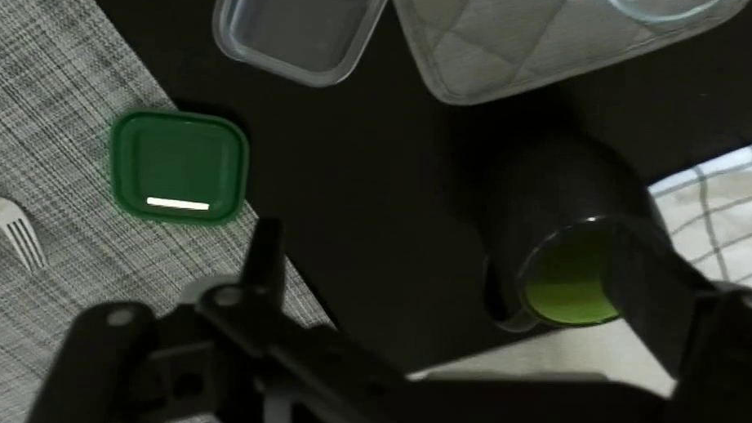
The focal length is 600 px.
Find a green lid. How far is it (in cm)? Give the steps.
Position in the image: (178, 150)
Edges: (111, 162), (247, 172)
Size in pixels = √((247 - 111)² + (172 - 162)²) = 136 px
Actual size ≈ 9.2 cm
Distance from the camera = focal length × actual size / size in pixels = 600 × 9.2 / 136 = 40.6 cm
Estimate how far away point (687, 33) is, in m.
0.372
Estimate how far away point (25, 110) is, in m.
0.388
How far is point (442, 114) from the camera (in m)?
0.405
